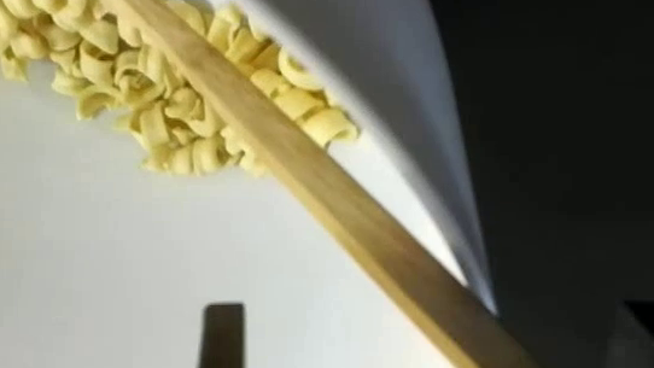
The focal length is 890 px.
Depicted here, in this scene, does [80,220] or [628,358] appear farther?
[80,220]

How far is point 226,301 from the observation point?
35.2cm

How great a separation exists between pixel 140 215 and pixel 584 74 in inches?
7.19

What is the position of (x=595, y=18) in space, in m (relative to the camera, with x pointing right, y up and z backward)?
(0.088, 0.054, -0.304)

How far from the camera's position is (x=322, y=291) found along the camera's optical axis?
33.5cm

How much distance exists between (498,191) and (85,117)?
0.176 m

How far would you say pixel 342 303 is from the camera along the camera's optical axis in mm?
328

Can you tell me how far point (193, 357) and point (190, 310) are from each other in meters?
0.020

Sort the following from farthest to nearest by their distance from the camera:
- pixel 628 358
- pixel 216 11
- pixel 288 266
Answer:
pixel 288 266
pixel 216 11
pixel 628 358

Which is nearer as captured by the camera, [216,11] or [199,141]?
[216,11]

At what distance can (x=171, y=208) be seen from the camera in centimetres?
36.9

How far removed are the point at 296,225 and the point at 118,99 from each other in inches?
3.77

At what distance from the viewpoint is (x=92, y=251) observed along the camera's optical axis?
366mm

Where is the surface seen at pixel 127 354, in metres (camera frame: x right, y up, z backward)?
(-0.081, -0.069, -0.349)

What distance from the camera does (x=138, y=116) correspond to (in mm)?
364

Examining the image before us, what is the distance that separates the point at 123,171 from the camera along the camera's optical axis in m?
0.375

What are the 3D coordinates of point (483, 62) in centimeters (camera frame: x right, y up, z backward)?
(5.6, 4.3, -32.8)

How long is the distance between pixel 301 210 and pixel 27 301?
0.119 metres

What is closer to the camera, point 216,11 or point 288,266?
point 216,11

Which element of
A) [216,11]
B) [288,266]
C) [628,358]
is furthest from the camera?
[288,266]

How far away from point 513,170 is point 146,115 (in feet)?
0.493

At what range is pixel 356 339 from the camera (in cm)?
31.7

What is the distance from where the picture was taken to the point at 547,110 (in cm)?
33.6
